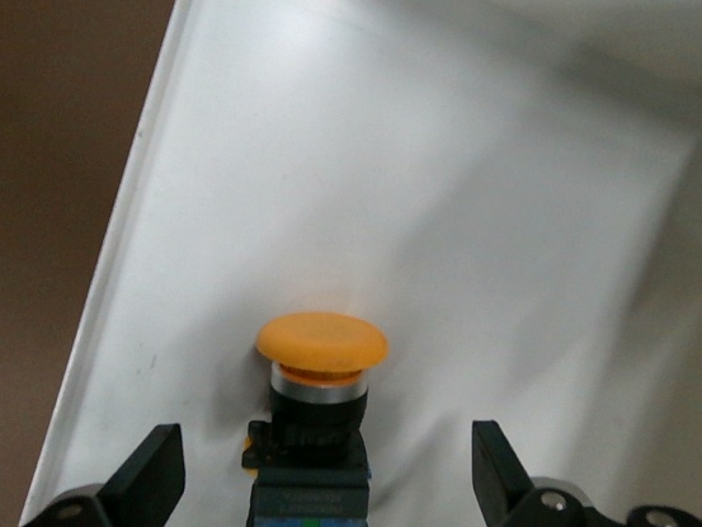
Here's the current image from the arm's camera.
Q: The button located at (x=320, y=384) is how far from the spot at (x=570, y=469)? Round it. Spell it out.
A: eleven centimetres
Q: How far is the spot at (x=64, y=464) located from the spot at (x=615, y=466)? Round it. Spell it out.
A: nineteen centimetres
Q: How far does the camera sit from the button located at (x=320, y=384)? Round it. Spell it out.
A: fourteen centimetres
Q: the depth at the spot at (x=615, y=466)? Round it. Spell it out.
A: eighteen centimetres
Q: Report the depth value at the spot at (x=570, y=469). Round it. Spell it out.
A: eighteen centimetres
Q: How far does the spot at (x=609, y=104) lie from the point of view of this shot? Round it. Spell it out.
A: sixteen centimetres
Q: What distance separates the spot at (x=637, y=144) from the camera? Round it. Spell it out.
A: sixteen centimetres
